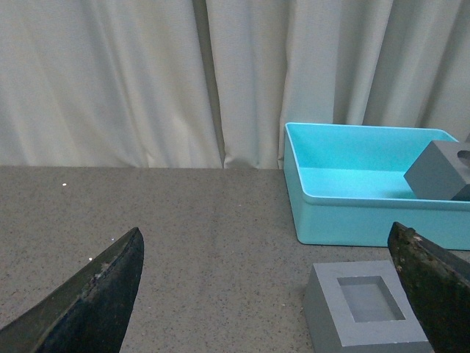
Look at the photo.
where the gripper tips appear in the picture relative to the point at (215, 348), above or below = above
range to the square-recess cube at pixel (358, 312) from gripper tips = 25 cm
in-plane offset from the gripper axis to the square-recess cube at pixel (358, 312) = right: 11 cm, then down: 19 cm
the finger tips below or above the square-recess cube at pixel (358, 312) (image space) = above
